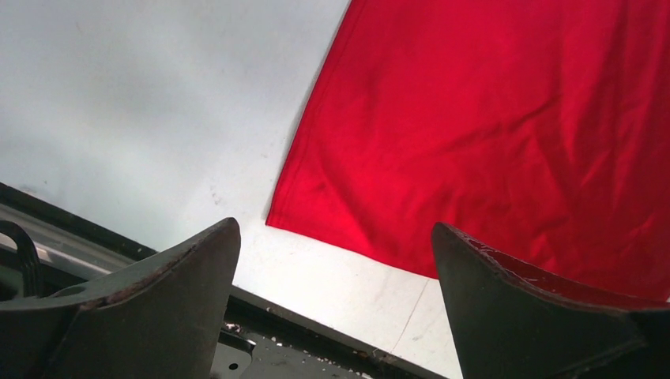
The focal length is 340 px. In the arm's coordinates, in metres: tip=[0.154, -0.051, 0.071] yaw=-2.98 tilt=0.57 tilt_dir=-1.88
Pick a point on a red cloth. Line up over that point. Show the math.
Red cloth: at (484, 125)
Going straight down, the gripper lands at: (303, 181)
Error right in the picture ≈ 0.126 m
Error up in the picture ≈ 0.027 m
Picture right, in the arm's axes = (cos(yaw), sin(yaw)) = (cos(-2.98), sin(-2.98)) = (-0.987, -0.161)
Picture up, in the arm's axes = (-sin(yaw), cos(yaw)) = (0.161, -0.987)
Move = error right · picture right + error up · picture up = 0.126 · (-0.987, -0.161) + 0.027 · (0.161, -0.987) = (-0.120, -0.047) m
Target = tip + move = (0.154, -0.051) + (-0.120, -0.047) = (0.034, -0.098) m
Distance to move = √((-0.120)² + (-0.047)²) = 0.129 m
Already lined up (within 0.02 m)? 0.129 ≥ 0.02, so no
